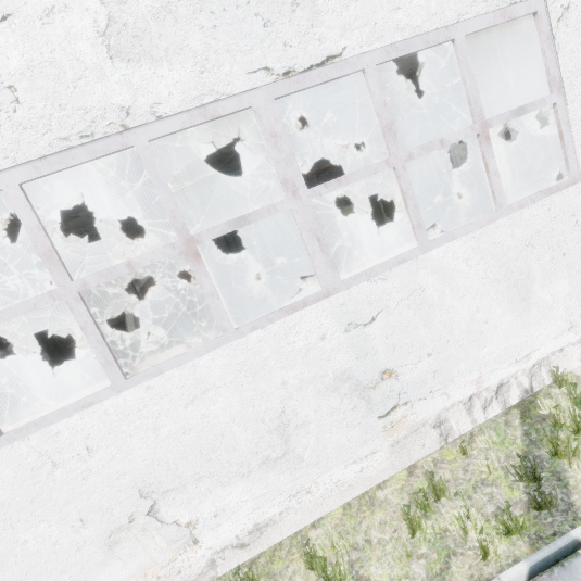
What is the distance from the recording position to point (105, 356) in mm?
3852

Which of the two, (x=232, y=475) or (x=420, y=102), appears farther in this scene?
(x=420, y=102)

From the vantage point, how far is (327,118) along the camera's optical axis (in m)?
16.2

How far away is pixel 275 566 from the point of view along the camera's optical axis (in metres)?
4.33

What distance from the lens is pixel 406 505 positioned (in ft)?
13.0

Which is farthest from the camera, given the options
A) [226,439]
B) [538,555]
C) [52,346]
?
[52,346]

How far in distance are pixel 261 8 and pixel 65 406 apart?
15.5 ft

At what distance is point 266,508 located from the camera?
4.51 m

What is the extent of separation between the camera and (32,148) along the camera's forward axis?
133 inches

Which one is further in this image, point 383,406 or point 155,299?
point 155,299

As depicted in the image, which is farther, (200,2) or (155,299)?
(155,299)

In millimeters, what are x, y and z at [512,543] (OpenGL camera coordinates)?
(2238, -2547, -3518)

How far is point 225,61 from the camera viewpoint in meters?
3.61

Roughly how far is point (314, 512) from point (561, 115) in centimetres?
636

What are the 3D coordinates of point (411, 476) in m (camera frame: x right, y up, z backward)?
(1.63, -2.50, -4.72)

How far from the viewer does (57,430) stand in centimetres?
383

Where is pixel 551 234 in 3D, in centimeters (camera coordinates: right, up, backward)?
(374, 81, -483)

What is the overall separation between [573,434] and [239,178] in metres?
20.2

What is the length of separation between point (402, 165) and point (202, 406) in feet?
12.4

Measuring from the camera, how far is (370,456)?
15.5ft

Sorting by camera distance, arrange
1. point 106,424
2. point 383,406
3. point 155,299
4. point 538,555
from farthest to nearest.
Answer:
point 155,299 → point 383,406 → point 106,424 → point 538,555

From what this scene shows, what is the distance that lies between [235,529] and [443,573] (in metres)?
2.41

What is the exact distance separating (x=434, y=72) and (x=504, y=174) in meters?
4.80
